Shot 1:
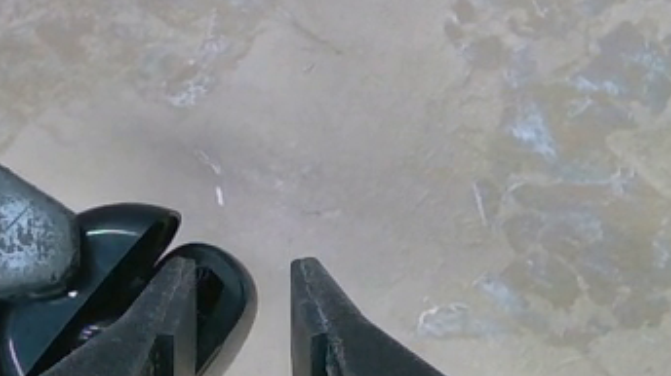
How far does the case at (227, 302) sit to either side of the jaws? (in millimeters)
left by 3 mm

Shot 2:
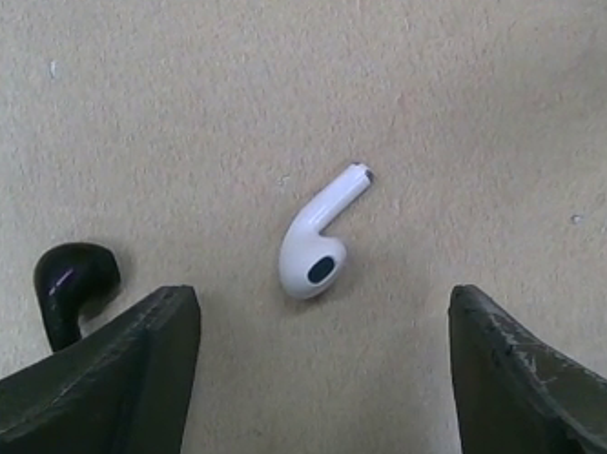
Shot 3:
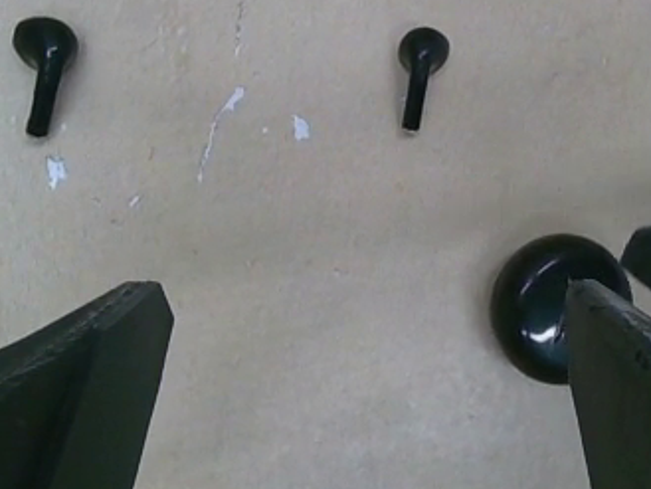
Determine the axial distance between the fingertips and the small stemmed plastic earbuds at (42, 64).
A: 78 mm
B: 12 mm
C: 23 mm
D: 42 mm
A

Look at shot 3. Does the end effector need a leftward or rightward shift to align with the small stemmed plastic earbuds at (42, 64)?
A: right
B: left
B

